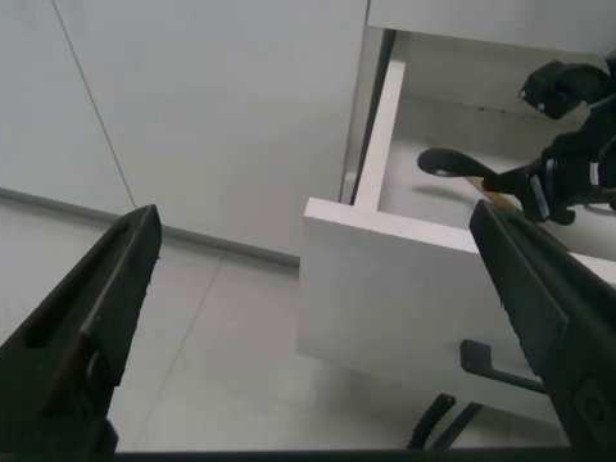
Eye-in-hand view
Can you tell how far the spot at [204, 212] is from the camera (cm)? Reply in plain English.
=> The spot at [204, 212] has a depth from the camera of 76.0 centimetres.
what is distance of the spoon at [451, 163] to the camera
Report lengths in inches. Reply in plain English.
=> From where the picture was taken, the spoon at [451, 163] is about 20.0 inches away.
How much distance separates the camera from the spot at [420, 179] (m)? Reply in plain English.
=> The spot at [420, 179] is at a depth of 0.569 metres.
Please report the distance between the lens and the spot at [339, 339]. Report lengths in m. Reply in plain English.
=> The spot at [339, 339] appears at a camera distance of 0.384 metres.
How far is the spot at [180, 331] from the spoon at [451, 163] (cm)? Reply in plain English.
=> Taking depth into account, the spot at [180, 331] and the spoon at [451, 163] are 56.0 centimetres apart.
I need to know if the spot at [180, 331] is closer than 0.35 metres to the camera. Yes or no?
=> no
